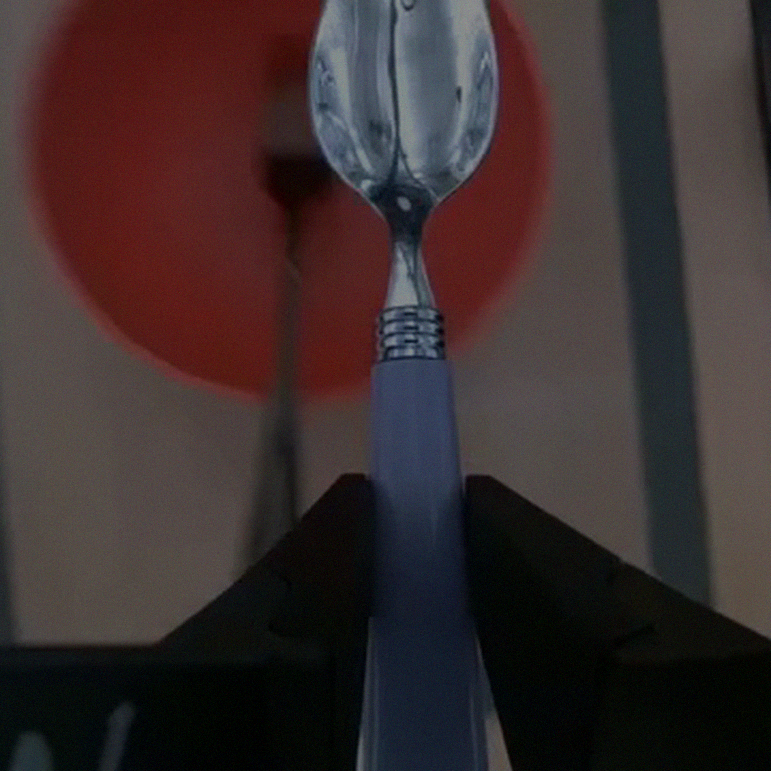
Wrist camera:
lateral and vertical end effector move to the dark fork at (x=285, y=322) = left: 3 cm, up: 0 cm
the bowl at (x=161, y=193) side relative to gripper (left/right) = left
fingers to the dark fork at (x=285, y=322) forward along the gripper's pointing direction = 11 cm
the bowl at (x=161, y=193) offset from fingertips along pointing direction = 15 cm
